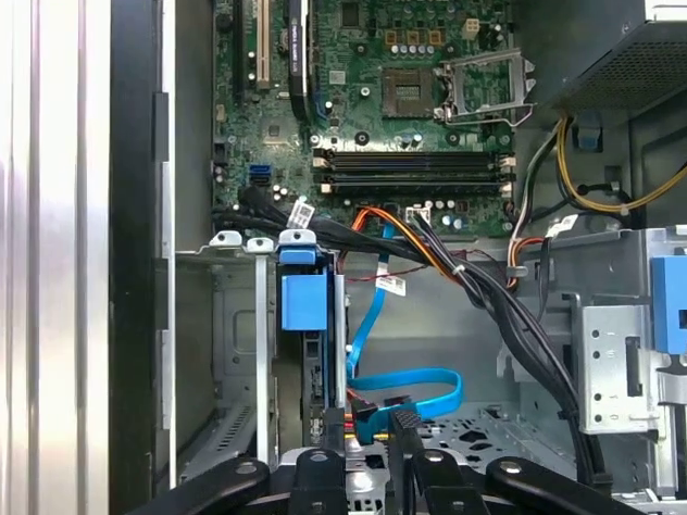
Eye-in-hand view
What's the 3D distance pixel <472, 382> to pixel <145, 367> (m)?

0.271

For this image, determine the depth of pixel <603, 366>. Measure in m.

0.203

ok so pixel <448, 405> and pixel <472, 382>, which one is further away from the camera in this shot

pixel <472, 382>

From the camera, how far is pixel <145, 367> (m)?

0.185

